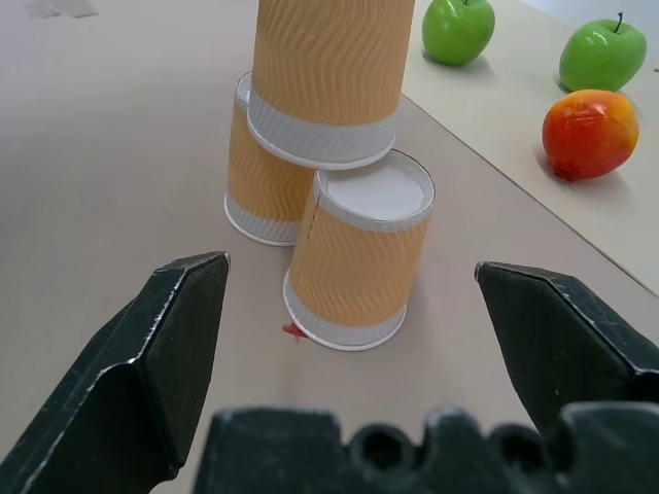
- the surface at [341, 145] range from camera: 0.181m
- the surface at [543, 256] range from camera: 0.287m
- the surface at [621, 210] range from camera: 0.335m
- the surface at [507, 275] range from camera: 0.089m
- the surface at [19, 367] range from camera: 0.190m
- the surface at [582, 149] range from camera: 0.318m
